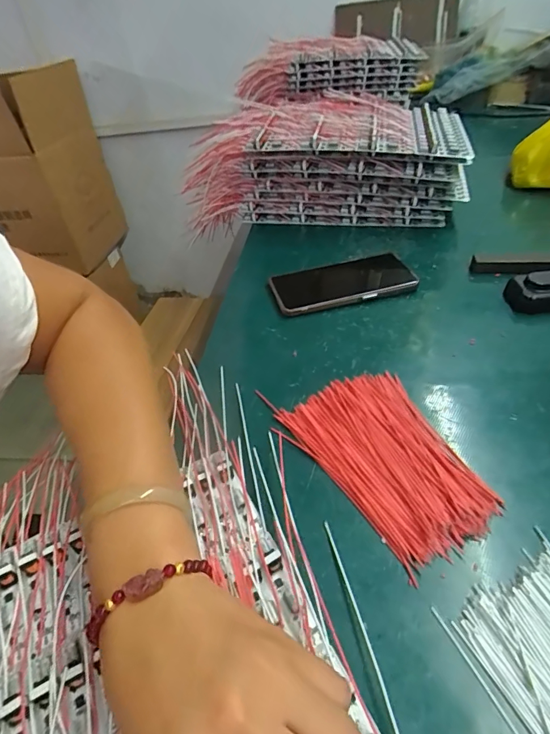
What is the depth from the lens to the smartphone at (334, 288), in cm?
50.2
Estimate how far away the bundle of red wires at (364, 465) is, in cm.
32.2
